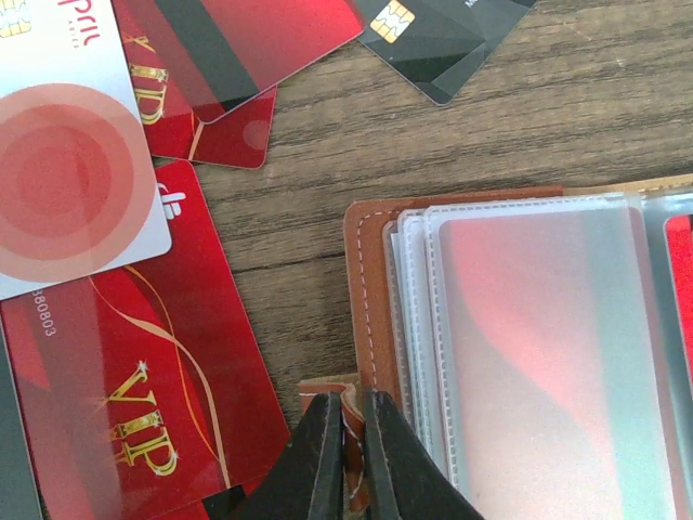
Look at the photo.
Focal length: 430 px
Input: Answer left or right: which side of the black card at (436,42) is the hand on in the photo?
Output: Left
Input: For horizontal alignment with the stationary gripper, must the red card at (149,406) be moved to the left? Answer yes or no.
Output: No
Input: Can you tell me whether the gripper should move up or down in the image to get away from the black card at (436,42)?
Output: Down
Input: In the displayed image, does the black card at (436,42) lie down or up relative to the red card at (149,406)?
Output: Up
